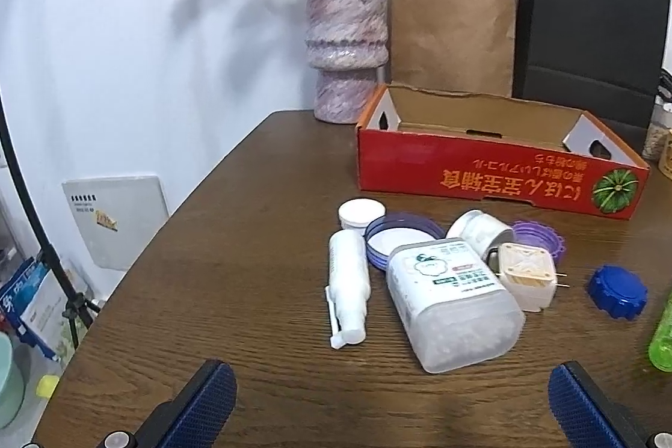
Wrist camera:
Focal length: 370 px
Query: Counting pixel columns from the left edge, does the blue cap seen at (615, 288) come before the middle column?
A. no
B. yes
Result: A. no
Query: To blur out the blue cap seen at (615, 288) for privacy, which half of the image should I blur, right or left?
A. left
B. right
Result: B. right
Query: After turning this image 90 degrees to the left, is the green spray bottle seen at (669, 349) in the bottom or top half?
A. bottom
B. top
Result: B. top
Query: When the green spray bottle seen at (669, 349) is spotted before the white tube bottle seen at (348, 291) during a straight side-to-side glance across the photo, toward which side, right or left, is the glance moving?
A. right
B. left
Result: B. left
